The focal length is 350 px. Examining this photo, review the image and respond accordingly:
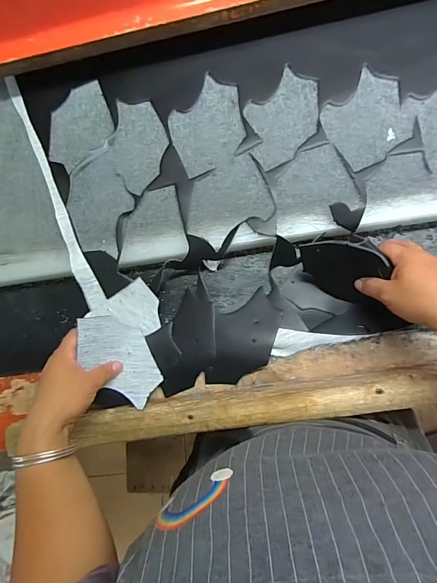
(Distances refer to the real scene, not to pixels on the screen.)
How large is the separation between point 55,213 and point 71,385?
0.259m

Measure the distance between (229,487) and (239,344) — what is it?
23.7 centimetres

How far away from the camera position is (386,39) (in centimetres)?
48.1

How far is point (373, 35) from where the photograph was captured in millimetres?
483

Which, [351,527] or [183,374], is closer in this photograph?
[351,527]

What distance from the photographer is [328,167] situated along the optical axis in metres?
0.473

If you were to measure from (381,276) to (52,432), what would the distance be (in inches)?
16.10

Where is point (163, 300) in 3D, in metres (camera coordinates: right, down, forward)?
(-0.080, 0.013, 0.505)

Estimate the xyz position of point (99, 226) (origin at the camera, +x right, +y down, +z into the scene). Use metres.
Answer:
(-0.172, -0.095, 0.503)

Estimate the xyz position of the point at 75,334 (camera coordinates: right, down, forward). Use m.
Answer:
(-0.179, 0.054, 0.435)

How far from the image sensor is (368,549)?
0.581 feet

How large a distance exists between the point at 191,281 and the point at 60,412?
0.236 meters

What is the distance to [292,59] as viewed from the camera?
0.496 metres

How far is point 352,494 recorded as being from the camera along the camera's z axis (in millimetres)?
210

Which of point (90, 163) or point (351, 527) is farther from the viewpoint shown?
point (90, 163)

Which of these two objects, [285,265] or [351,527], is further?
[285,265]

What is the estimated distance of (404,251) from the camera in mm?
391

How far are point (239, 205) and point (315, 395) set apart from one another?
26.7 centimetres

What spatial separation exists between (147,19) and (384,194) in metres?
0.389

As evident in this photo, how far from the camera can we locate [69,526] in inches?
13.92

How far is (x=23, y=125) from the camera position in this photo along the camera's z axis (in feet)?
1.776
